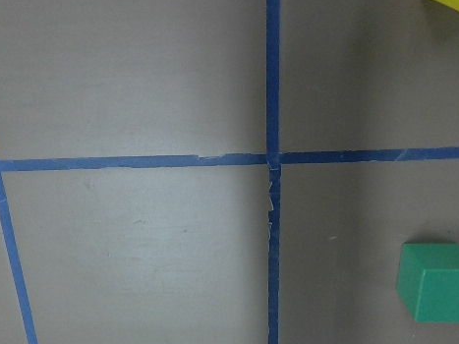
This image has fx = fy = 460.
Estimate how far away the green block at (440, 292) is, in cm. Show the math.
Actual span ≈ 6.5 cm
Opposite edges: (440, 322), (442, 244)
Apparent span = √((442 - 440)² + (322 - 244)²) = 78 px
Distance = focal length · actual span / apparent span = 460 · 6.5 / 78 = 38.3 cm
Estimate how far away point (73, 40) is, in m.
0.35
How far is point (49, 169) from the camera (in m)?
0.39
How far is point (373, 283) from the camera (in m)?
0.42
